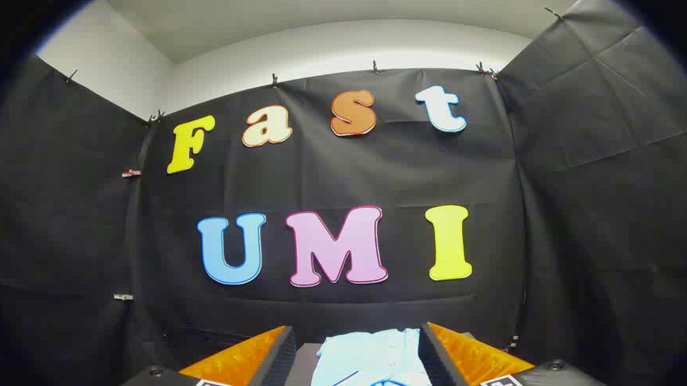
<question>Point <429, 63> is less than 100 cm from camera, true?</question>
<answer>No</answer>
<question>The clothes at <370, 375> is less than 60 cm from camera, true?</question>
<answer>Yes</answer>
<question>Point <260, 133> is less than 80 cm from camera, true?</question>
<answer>No</answer>
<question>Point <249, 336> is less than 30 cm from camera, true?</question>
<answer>No</answer>
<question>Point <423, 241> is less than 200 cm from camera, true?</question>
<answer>Yes</answer>
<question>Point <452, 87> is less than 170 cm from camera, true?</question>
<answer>Yes</answer>
